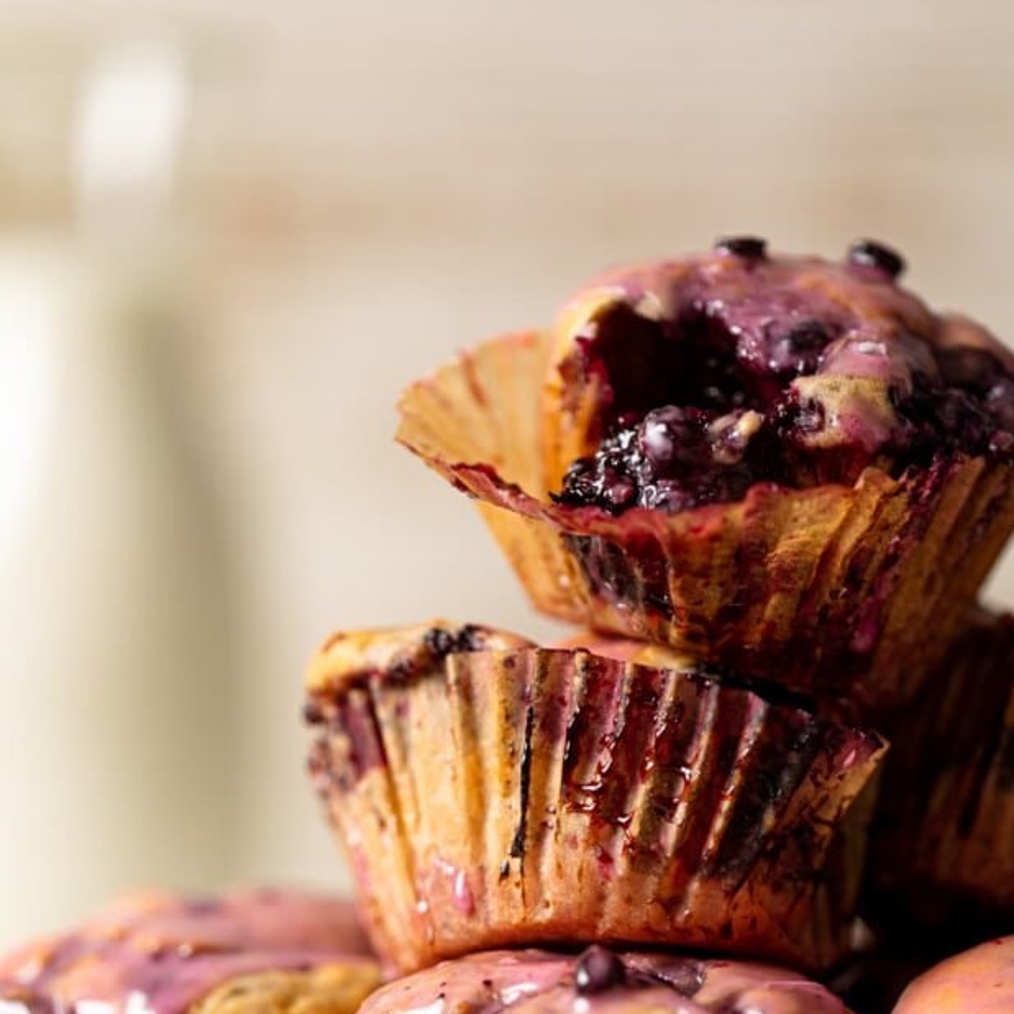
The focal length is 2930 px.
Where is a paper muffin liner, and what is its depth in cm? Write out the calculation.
Pixel: (739, 555)
Edges: (399, 437), (970, 604)
Apparent size = √((970 - 399)² + (604 - 437)²) = 595 px
Actual size ≈ 7.8 cm
Depth = focal length · actual size / apparent size = 2930 · 7.8 / 595 = 38.4 cm
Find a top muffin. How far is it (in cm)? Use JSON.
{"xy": [749, 463], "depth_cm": 37.0}
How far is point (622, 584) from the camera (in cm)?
37.9
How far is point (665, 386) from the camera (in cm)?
38.8
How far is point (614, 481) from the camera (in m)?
0.37
